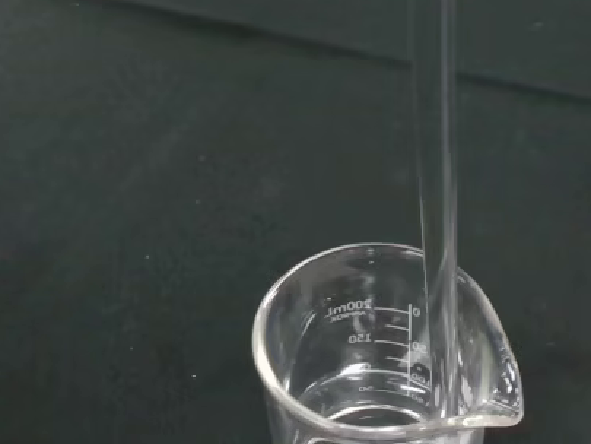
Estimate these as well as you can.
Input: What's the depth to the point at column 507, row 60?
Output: 492 millimetres
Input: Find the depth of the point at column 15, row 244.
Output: 417 millimetres
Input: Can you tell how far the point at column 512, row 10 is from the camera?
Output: 527 millimetres
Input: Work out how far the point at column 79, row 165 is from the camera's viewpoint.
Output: 454 millimetres
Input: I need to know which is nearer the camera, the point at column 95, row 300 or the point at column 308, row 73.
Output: The point at column 95, row 300
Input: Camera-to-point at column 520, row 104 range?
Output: 465 millimetres
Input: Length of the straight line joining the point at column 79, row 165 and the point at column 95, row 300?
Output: 93 millimetres
